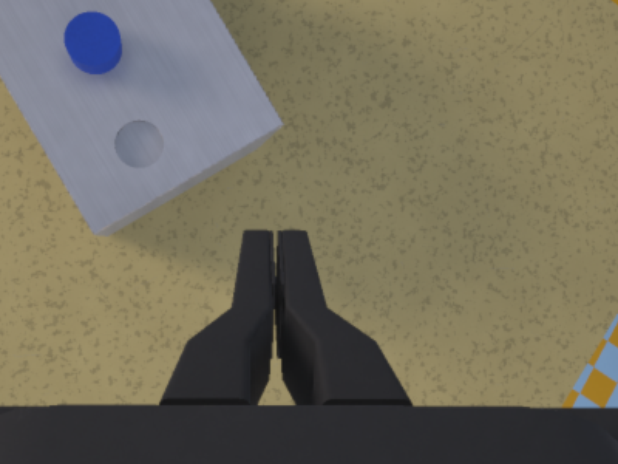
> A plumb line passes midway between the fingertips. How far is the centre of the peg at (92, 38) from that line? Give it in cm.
8.6
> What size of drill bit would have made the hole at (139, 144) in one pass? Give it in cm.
1.7
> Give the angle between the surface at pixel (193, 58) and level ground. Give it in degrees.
0
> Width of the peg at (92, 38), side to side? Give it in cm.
1.9
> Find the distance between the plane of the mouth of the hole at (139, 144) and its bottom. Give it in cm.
0.4
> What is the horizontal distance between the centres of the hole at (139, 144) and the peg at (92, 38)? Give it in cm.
3.7
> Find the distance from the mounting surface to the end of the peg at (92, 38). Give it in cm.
1.3
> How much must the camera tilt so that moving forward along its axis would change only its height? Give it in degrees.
13
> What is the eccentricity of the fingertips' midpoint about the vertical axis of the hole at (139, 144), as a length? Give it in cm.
4.9
